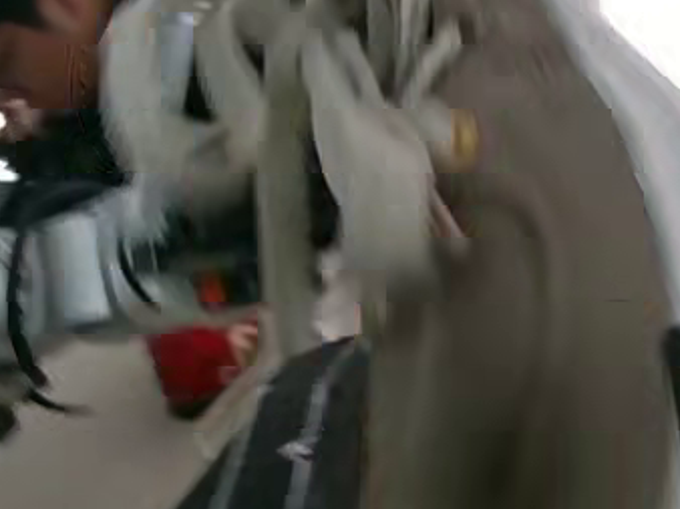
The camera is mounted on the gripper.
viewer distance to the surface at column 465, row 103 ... 147 mm
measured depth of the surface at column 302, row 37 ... 171 mm
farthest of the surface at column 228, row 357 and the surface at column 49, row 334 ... the surface at column 228, row 357
